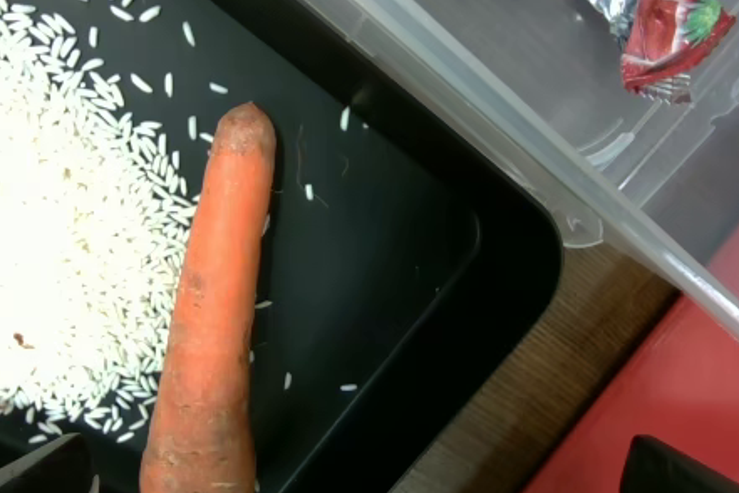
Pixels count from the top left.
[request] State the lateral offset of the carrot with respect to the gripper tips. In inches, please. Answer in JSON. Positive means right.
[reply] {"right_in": -2}
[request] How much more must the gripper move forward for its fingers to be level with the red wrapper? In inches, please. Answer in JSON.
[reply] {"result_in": 4}
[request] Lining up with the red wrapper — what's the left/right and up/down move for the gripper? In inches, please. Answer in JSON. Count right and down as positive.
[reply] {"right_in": 4, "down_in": -3}
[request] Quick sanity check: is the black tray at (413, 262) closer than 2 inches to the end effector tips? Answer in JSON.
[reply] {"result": false}
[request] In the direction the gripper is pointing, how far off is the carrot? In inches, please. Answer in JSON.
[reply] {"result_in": 2}
